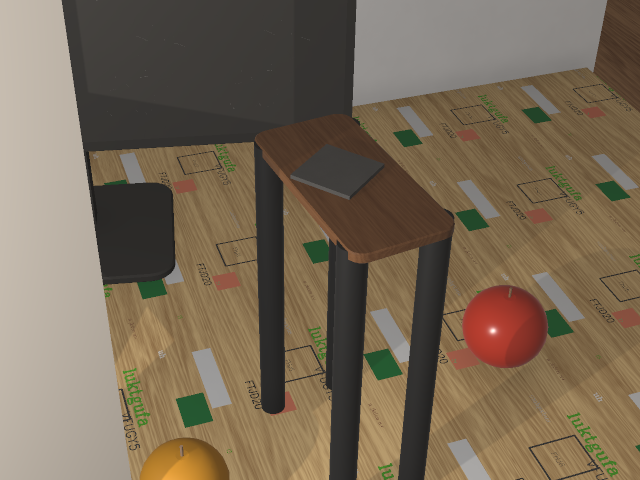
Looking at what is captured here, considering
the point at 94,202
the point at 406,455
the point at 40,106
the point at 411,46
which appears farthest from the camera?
the point at 411,46

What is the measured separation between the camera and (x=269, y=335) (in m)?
0.859

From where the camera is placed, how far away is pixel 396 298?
1043 millimetres

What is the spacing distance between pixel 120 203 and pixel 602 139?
59.6 cm

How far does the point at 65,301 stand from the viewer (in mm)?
631

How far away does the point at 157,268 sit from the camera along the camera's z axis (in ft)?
3.477

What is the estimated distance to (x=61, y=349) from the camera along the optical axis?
0.649 m

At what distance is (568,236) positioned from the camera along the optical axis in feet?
3.707

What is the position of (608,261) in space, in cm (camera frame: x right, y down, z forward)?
(30.5, 2.3, 109.6)

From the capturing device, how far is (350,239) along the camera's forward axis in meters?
0.666

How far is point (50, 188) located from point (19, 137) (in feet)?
0.129

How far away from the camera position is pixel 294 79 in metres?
1.029

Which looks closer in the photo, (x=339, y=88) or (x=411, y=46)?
(x=339, y=88)

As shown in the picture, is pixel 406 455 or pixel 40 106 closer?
pixel 40 106

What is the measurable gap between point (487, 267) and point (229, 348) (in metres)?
0.290

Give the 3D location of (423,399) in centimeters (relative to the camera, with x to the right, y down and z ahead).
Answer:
(7.8, 12.0, 77.8)

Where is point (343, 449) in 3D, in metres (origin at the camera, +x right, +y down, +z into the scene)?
(0.017, 0.155, 0.769)

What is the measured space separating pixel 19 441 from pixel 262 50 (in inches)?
18.89

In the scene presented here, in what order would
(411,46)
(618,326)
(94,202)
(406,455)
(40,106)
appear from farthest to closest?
(411,46) > (94,202) > (618,326) > (406,455) > (40,106)

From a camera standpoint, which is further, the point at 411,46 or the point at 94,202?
the point at 411,46

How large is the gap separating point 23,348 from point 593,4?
1002 mm

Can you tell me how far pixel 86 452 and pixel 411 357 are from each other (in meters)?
0.240

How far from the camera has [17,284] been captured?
60.3 cm
